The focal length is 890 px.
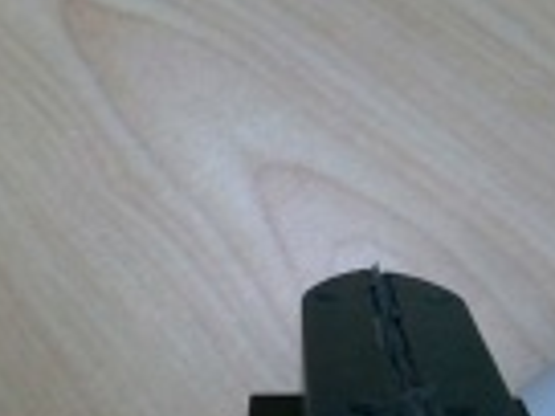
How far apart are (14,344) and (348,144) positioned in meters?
0.064

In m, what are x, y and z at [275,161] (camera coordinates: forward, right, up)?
(0.151, 0.000, 0.008)

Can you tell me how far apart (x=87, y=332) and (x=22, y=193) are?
3.0 centimetres

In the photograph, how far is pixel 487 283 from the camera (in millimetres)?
134

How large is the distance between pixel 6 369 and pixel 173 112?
0.172 ft

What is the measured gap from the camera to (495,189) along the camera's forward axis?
0.465ft

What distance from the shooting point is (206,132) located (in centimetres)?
15.6

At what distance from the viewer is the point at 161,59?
16.5 centimetres

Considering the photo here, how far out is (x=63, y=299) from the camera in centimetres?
14.6

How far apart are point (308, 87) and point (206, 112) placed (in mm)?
18

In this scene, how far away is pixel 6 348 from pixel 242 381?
4.0cm

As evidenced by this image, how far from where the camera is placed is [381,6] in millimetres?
162

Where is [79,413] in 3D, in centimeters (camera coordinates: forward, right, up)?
(13.6, -3.0, -3.2)

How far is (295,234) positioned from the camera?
14.4 centimetres

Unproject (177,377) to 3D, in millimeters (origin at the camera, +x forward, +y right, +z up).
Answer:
(136, -15, -26)

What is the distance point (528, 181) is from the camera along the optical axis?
0.141 m

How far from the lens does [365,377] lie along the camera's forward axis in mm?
84

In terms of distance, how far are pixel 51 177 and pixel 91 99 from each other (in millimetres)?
17
